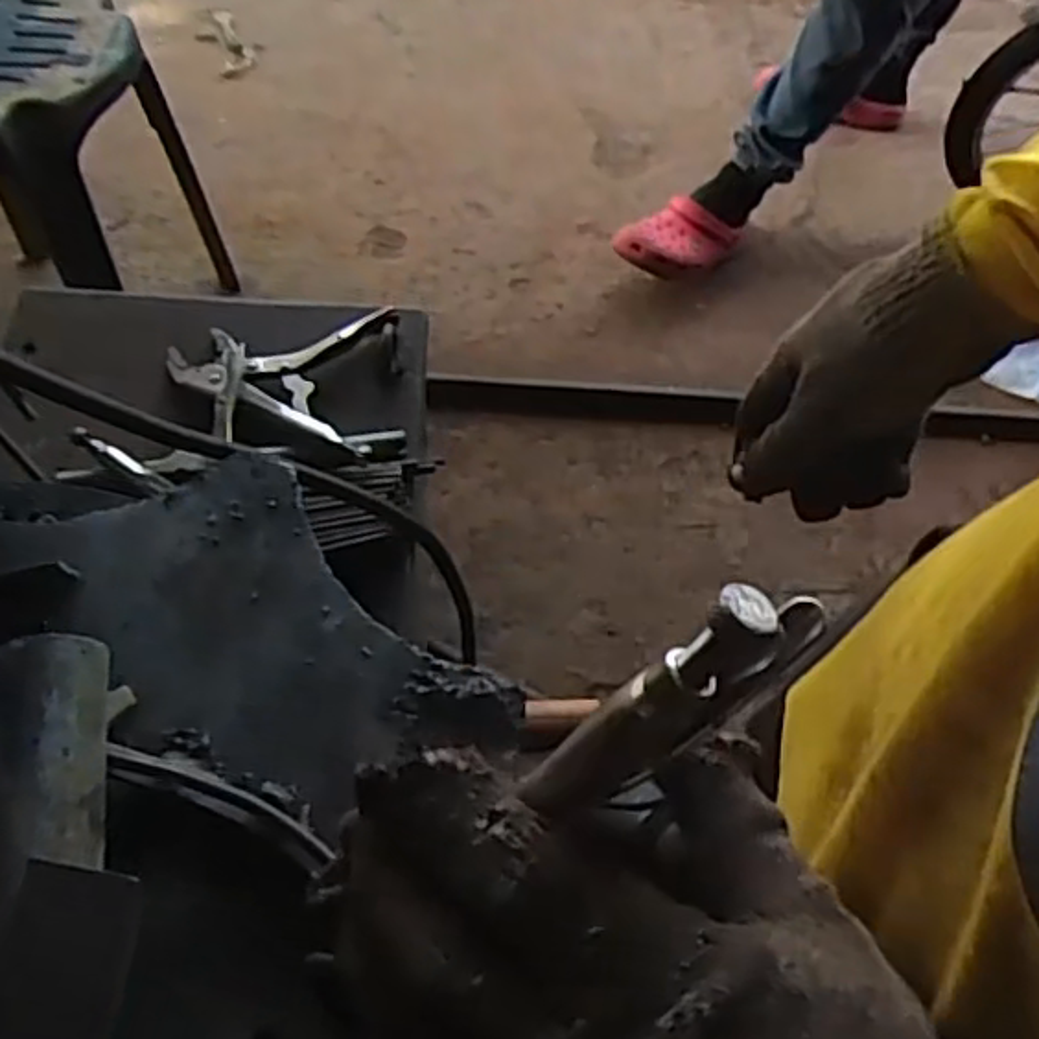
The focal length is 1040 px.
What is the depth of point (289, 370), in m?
0.78
